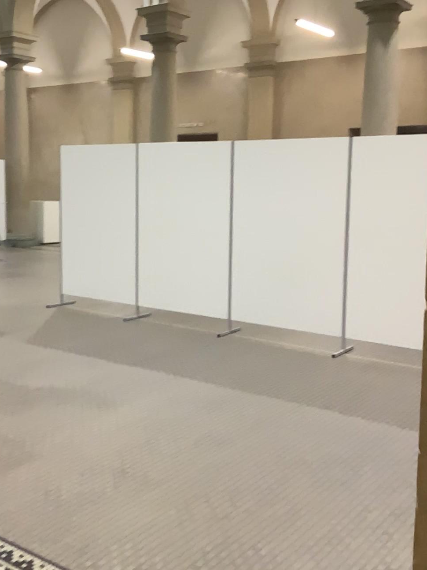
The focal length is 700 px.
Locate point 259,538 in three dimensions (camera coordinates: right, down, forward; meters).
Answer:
(0.20, 1.09, 3.13)

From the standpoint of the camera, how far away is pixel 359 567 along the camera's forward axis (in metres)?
2.90

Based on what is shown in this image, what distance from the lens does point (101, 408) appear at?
15.3 feet

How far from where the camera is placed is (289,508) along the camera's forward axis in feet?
11.2

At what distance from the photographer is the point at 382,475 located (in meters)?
3.79

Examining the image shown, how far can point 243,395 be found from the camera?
16.5 ft

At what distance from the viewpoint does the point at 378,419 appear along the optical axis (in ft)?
15.2

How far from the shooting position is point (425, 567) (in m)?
0.78

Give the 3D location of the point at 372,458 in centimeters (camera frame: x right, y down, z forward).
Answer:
(88, 96, 400)

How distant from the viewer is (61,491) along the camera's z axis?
11.5 ft

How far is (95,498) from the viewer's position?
3432mm
